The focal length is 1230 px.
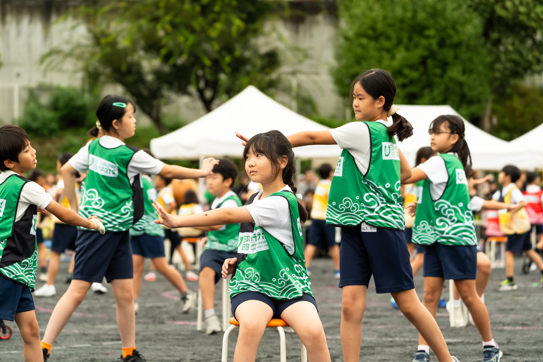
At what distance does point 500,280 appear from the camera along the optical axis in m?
20.1

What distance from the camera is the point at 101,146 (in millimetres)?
8867

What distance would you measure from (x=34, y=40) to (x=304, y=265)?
4727 centimetres

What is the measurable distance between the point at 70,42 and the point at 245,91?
26557 mm

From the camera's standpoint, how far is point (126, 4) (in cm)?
4503

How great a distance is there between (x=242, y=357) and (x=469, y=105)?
1464 inches

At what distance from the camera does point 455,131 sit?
9.09 meters

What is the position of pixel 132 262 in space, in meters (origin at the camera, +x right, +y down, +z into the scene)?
(-1.00, 0.59, 8.91)

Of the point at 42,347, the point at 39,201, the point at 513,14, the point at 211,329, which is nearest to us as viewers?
the point at 39,201

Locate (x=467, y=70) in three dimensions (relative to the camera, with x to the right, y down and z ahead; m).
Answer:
(6.59, -3.70, 41.44)

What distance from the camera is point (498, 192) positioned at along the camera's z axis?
1991 cm

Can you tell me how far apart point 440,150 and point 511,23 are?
34766 millimetres

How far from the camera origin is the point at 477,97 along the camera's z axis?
137 ft

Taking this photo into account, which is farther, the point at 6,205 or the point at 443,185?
the point at 443,185

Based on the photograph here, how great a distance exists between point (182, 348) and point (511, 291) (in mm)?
8407

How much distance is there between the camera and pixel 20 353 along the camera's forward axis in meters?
9.58

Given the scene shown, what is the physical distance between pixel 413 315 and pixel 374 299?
8777 mm

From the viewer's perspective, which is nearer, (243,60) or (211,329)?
(211,329)

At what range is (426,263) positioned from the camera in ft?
30.1

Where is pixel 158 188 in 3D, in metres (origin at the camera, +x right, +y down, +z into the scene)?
(-2.11, 0.13, 23.05)

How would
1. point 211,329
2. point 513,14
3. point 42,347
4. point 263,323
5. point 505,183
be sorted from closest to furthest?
point 263,323, point 42,347, point 211,329, point 505,183, point 513,14

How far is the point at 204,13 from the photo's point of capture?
44094mm

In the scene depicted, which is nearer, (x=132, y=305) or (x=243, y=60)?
(x=132, y=305)
